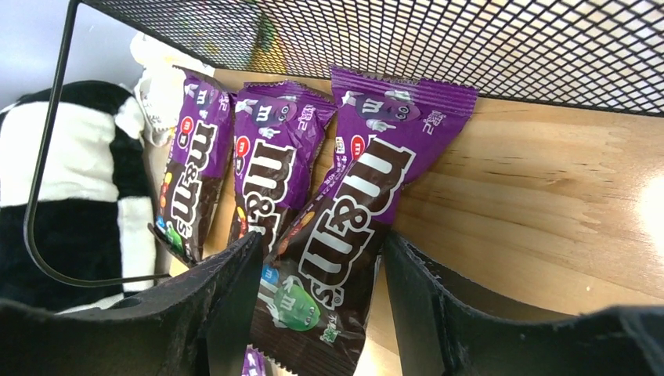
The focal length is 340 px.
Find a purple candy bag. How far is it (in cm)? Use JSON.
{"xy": [199, 153], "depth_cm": 20.2}
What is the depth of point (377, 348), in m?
0.152
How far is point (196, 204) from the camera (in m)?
0.201
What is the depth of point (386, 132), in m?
0.129
